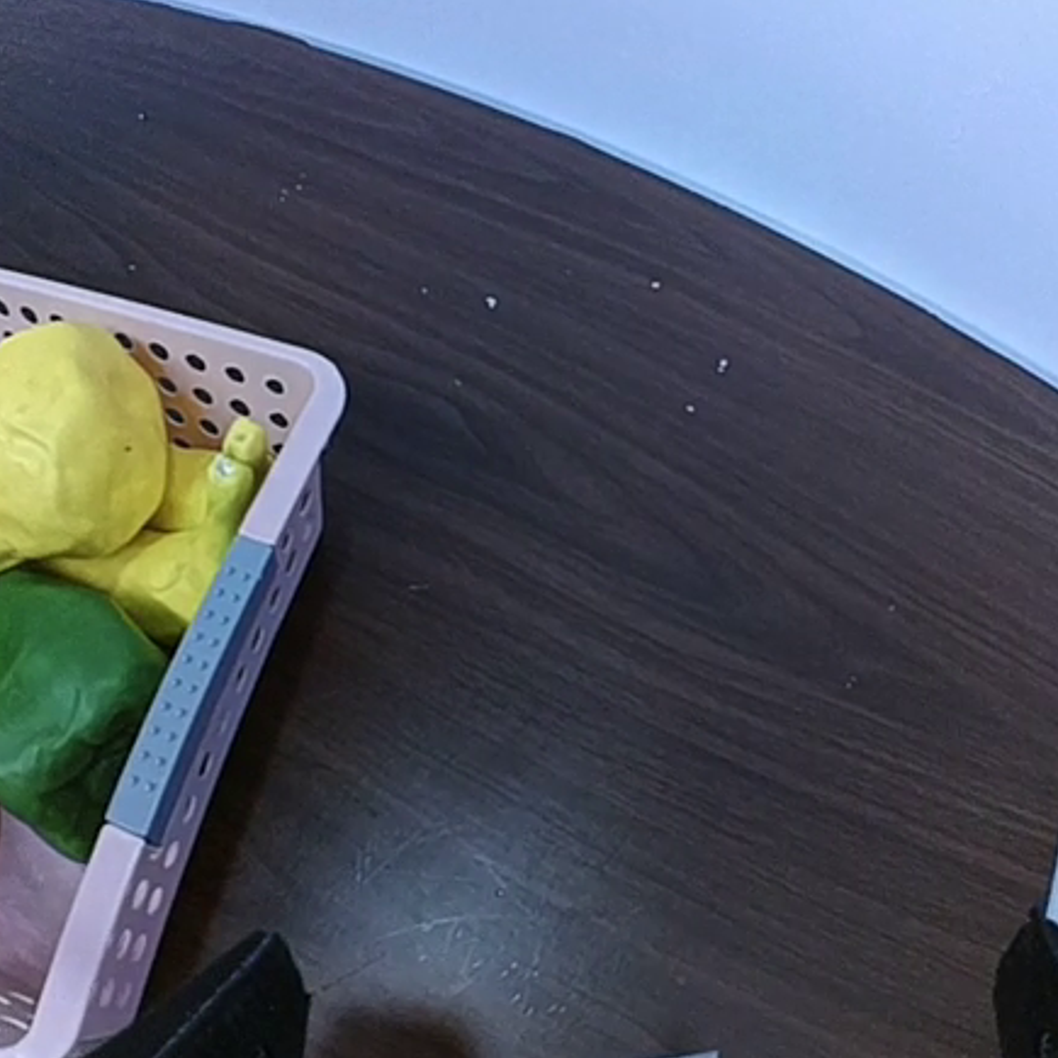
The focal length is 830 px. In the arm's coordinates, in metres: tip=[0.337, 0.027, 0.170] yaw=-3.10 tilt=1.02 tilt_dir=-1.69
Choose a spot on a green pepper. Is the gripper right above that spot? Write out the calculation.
Green pepper: at (49, 674)
Going straight down, the gripper lands at: (523, 1015)
Offset right in the picture ≈ -0.134 m
Offset up in the picture ≈ 0.064 m
Picture right, in the arm's axes = (cos(yaw), sin(yaw)) = (cos(-3.10), sin(-3.10)) = (-0.999, -0.042)
Picture up, in the arm's axes = (-sin(yaw), cos(yaw)) = (0.042, -0.999)
Move = offset right * picture right + offset up * picture up = -0.134 * (-0.999, -0.042) + 0.064 * (0.042, -0.999) = (0.137, -0.058) m
New position = tip + move = (0.337, 0.027) + (0.137, -0.058) = (0.474, -0.031) m
Length of the move = sqrt(0.137^2 + (-0.058)^2) = 0.149 m
Lined up (within 0.02 m)? 0.149 >= 0.02, so no
